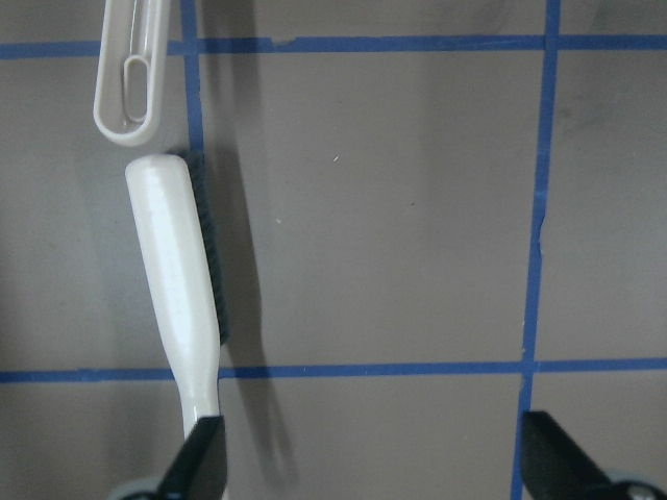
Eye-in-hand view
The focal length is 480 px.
what's the real distance the spot at pixel [197, 325] to the spot at pixel [345, 365]
Give it in cm. A rough figure will do. Just the number.
Answer:
12
Distance to the spot at pixel [377, 282] exceeds distance to the spot at pixel [197, 325] by how much? Give it in cm. A rough figure will do. Just the number.
Answer:
5
Depth of the spot at pixel [597, 98] from the viewer? Give it in cm. A rough figure will do. Just the number.
Answer:
33
Can you tell how far the spot at pixel [345, 365] is from the camera? Give it in cm. A rough figure will do. Just the number.
Answer:
37
Checking: how far is the spot at pixel [301, 22] from my camera right now? Give it in cm. A rough figure will do. Just the number.
Answer:
32
Tell me how far into the scene the spot at pixel [458, 184] sits, measured from the camera. Give it in cm. A rough figure will do. Just the number.
Answer:
35
Estimate how far from the lens the spot at pixel [638, 175] is. Give it in cm. A rough figure will do. Just the number.
Answer:
35
